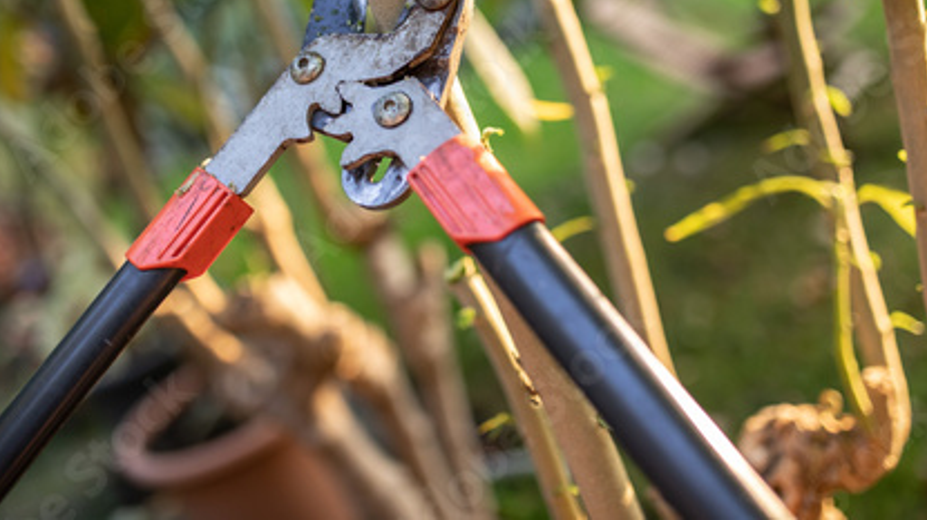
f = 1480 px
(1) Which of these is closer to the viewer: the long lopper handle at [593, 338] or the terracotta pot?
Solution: the long lopper handle
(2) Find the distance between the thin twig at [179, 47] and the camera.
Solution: about 1243mm
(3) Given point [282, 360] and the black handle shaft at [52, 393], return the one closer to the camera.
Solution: the black handle shaft at [52, 393]
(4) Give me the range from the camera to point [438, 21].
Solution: about 657mm
